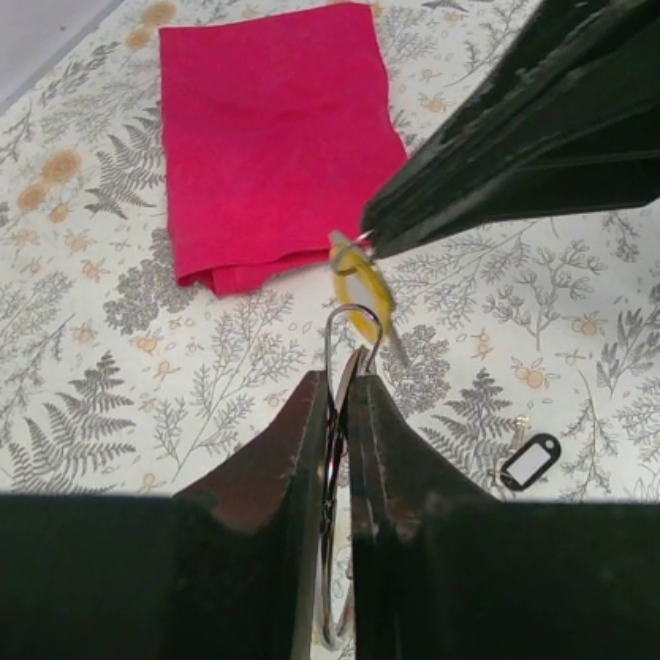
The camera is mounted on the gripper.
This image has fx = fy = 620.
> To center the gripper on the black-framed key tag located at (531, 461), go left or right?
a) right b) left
a
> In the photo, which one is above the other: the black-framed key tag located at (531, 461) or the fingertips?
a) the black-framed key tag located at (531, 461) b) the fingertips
b
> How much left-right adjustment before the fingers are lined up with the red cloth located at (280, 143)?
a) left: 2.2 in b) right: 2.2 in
a
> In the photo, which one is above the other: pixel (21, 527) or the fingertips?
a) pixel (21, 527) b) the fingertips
b
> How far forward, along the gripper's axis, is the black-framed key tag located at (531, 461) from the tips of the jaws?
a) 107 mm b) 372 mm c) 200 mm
a
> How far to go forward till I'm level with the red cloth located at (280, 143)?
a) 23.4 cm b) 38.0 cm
b
